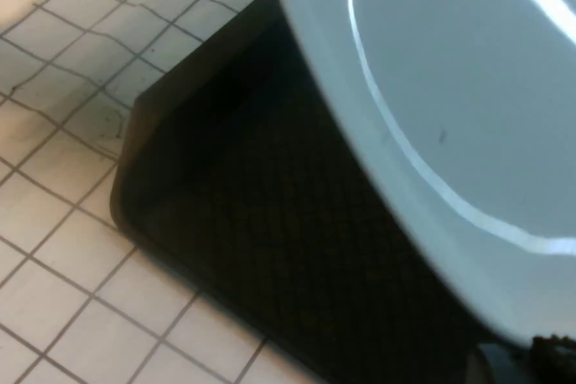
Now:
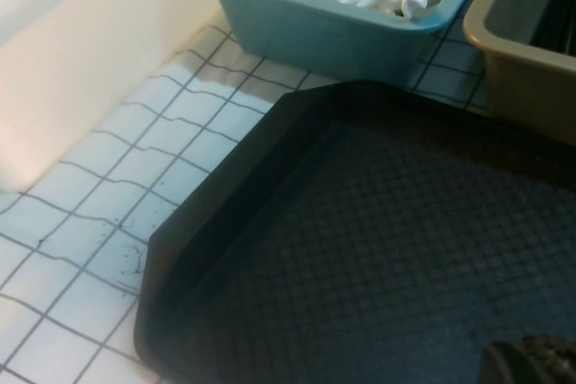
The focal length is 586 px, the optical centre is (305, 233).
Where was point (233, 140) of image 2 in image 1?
[233, 10]
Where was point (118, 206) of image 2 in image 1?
[102, 65]
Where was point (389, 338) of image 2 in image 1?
[375, 236]
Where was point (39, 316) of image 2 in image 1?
[9, 169]
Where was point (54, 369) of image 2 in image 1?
[22, 224]
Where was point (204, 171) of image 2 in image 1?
[199, 40]
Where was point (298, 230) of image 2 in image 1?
[293, 116]
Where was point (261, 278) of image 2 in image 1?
[250, 161]
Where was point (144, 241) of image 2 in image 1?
[127, 106]
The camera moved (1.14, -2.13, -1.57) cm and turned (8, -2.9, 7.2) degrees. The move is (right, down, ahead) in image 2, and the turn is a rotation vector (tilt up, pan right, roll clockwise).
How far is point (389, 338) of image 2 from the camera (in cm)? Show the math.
Match in image 1: (375, 236)
Lens distortion: small
Corrected for the turn = (375, 236) rotated by (-8, 2.9, -7.2) degrees = (411, 308)
Parallax in y = 308 - 338 = -30 px
Pixels from centre = 308 - 233 = 75 px
Depth = (focal length * move down - pixels from centre * move ahead) / parallax = (586 * (-2.13) - 75 * (-1.57)) / (-30) = (-1248.18 - (-117.75)) / (-30) = -1130.43 / (-30) = 37.7 cm
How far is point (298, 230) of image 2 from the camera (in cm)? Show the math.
Match in image 1: (293, 116)
Lens distortion: small
Corrected for the turn = (293, 116) rotated by (-8, 2.9, -7.2) degrees = (313, 200)
Parallax in y = 200 - 230 = -30 px
Pixels from centre = 200 - 233 = -33 px
Depth = (focal length * move down - pixels from centre * move ahead) / parallax = (586 * (-2.13) - (-33) * (-1.57)) / (-30) = (-1248.18 - 51.81) / (-30) = -1299.99 / (-30) = 43.3 cm
